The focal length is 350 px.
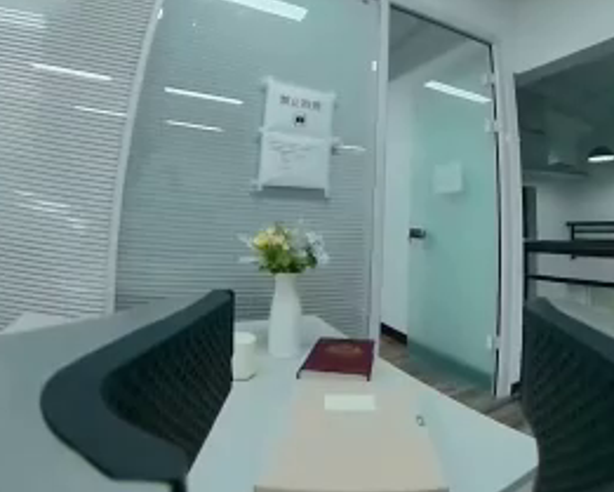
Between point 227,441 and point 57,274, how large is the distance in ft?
3.346

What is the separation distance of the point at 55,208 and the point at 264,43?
106.8 cm

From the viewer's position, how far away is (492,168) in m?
1.973

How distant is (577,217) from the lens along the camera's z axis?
5.100 metres

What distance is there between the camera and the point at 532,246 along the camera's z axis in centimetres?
200.3

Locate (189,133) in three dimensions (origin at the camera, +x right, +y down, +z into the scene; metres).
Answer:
(-0.476, -0.421, 1.358)

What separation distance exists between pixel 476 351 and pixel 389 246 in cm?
119.1

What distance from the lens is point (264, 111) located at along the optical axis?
143.8cm

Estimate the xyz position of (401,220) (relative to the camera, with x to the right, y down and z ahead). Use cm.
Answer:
(77.1, -19.4, 291.0)

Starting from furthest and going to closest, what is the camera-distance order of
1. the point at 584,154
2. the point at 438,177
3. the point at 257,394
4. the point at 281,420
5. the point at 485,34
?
the point at 584,154 → the point at 438,177 → the point at 485,34 → the point at 257,394 → the point at 281,420

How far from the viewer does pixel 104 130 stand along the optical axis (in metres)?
1.251

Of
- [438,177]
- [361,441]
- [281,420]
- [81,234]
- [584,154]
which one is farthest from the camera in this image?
[584,154]

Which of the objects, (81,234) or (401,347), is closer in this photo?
(81,234)

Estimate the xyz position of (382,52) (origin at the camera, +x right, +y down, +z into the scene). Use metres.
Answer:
(0.362, -0.955, 1.572)

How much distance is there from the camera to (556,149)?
4.193 m

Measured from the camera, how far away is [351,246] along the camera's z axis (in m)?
1.647

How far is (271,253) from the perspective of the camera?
95.8cm

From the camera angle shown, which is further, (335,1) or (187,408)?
(335,1)

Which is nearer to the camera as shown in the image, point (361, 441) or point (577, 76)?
point (361, 441)

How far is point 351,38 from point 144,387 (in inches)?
70.43

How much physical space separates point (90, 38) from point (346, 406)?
149.3 cm

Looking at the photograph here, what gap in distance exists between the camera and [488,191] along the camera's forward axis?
203.0 centimetres

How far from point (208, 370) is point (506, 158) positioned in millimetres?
2252
